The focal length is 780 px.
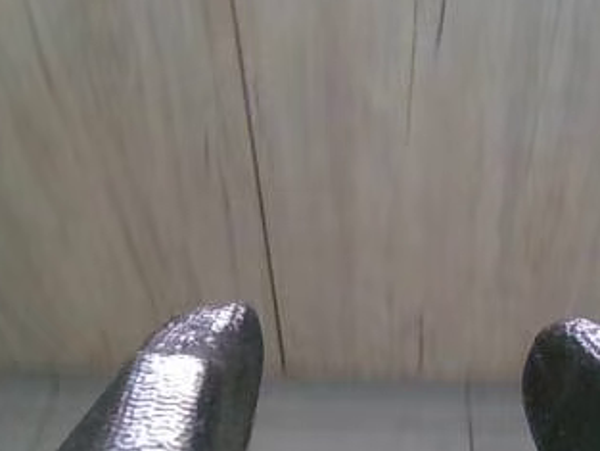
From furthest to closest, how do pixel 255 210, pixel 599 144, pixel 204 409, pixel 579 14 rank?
pixel 255 210 → pixel 599 144 → pixel 579 14 → pixel 204 409

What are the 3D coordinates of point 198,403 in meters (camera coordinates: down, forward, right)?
(0.016, 0.070, -0.009)

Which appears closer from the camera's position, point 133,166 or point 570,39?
point 570,39

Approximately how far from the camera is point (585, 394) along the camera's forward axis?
0.272ft

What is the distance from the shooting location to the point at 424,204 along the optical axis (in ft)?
2.527

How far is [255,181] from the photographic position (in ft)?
2.552

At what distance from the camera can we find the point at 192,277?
2.892 feet

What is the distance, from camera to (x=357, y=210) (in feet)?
2.584

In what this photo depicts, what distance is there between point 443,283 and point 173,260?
29.8 centimetres

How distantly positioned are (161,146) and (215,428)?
2.329ft

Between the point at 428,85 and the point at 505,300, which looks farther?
the point at 505,300

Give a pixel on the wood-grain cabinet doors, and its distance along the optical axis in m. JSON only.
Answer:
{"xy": [489, 60], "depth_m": 0.654}

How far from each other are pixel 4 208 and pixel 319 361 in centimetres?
40.2

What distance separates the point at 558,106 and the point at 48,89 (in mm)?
461

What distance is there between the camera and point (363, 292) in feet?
2.848

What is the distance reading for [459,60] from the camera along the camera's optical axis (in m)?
0.658

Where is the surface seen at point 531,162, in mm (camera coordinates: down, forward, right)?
(-58, 720, 216)

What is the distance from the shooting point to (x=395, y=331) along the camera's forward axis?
0.905 meters
